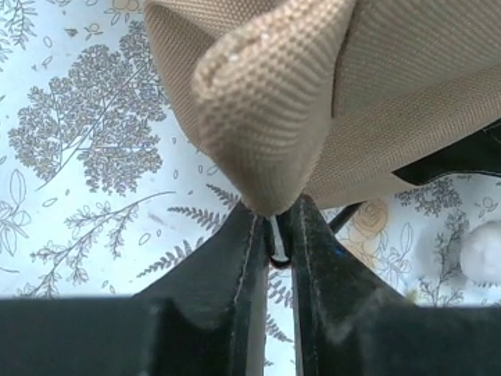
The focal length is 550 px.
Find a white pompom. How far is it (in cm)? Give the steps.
Location: (493, 249)
Edge pixels: (491, 222), (491, 283)
Size in pixels = 283 − 222 = 61 px
True size ≈ 4.2 cm
Distance = focal length × true size ÷ size in pixels = 550 × 4.2 ÷ 61 = 37.9 cm
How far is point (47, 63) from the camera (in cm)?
33.6
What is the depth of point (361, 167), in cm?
17.2
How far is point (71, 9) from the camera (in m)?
0.345
